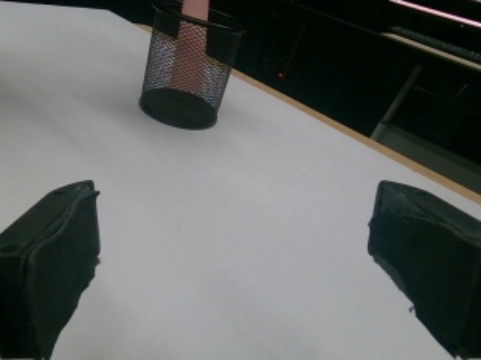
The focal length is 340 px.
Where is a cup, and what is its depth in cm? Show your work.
Location: (193, 45)
Edges: (174, 124), (199, 19)
Span in the image = √((199 - 174)² + (124 - 19)²) = 108 px
Real span ≈ 9.6 cm
Depth = focal length · real span / span in the image = 340 · 9.6 / 108 = 30.2 cm
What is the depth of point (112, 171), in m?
0.243
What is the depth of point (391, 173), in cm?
37.6
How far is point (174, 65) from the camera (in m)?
0.298
